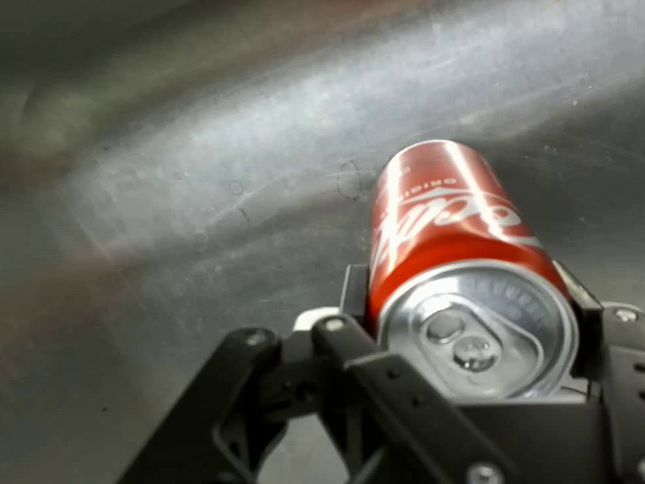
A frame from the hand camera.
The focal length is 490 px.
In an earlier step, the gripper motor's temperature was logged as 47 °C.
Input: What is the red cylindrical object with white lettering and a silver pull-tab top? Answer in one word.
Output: Can
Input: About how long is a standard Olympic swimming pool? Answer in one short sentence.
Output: A standard Olympic swimming pool is 50 metres long.
Input: distance from camera to point (426, 267) in inches? Number only.
Output: 5.1
Input: In this picture, how far from the camera is the can at (446, 221) in inches? Number only.
Output: 5.5
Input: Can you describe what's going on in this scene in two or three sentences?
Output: A black gripper is positioned around a red Coca-Cola can, with the can's silver top facing the camera. The can is lying on a shiny, grey metallic surface with streaks of reflected light and a few marks.
Input: Judging from the image, how far is the can at (446, 221) from point (384, 108) in inches? Number only.
Output: 3.4
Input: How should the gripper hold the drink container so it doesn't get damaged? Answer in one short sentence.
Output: Grip it gently but firmly around the sides, without squeezing hard enough to dent the thin metal.
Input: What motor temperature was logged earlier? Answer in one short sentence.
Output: The motor temperature was logged as 47 °C.
